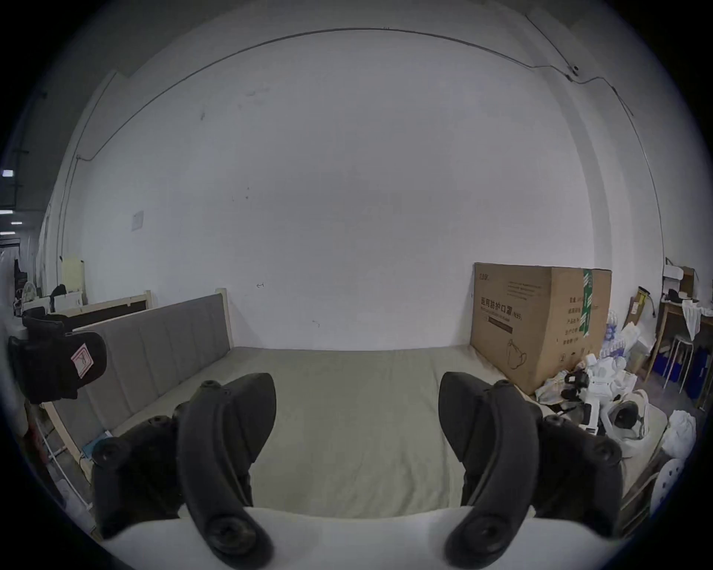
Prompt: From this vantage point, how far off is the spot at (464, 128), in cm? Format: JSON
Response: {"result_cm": 98}

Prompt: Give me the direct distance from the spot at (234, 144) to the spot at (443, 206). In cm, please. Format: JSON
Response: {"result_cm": 142}

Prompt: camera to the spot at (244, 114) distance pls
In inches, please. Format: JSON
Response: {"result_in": 41}

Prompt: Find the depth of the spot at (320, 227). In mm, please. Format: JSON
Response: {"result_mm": 1116}

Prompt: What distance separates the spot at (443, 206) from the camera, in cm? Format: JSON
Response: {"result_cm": 107}

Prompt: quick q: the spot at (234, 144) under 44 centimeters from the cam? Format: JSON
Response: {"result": false}

